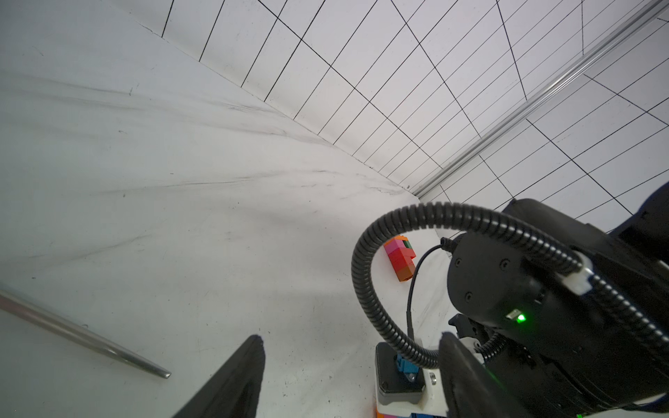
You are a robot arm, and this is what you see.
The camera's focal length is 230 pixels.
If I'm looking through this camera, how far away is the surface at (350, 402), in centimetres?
Estimated at 25.8cm.
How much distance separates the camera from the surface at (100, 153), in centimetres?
It's 21.6cm away.
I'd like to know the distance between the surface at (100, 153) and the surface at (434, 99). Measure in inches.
About 26.8in apart.
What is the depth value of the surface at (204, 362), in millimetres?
Looks like 188mm.
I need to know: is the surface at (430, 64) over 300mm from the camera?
Yep
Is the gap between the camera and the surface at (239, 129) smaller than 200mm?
Nope
